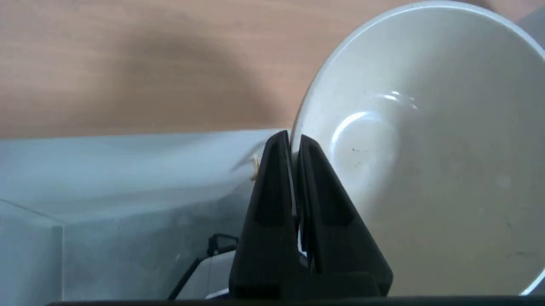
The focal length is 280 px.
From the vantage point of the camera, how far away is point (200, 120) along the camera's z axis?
229 millimetres

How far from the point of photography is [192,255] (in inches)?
36.09

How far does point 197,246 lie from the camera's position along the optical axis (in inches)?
36.65

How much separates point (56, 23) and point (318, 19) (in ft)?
0.78

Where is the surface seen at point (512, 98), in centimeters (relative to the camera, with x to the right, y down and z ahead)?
(13.4, -3.3, 15.4)

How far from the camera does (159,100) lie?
0.712 ft

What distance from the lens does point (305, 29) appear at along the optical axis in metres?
0.29

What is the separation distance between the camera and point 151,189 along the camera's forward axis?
50.6 centimetres

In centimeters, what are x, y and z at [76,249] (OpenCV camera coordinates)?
(-55.5, 26.4, 77.8)

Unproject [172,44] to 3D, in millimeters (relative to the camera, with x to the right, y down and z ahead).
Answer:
(-84, -94, 232)

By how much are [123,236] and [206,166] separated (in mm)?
584

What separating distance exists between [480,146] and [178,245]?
0.91 metres

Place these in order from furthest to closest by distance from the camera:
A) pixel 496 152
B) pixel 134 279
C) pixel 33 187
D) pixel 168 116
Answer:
pixel 134 279 → pixel 33 187 → pixel 168 116 → pixel 496 152

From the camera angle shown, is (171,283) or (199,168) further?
(171,283)

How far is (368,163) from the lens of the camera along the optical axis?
18.3cm

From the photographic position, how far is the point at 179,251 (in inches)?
35.53

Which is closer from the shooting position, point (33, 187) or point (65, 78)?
point (65, 78)

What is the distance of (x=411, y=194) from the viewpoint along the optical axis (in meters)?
0.18

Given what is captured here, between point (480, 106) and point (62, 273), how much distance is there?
3.194 ft

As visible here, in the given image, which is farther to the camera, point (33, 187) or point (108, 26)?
point (33, 187)

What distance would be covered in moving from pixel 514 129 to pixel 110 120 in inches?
10.24

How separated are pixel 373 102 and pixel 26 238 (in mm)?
689

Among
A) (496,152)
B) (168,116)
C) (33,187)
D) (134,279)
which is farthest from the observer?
(134,279)
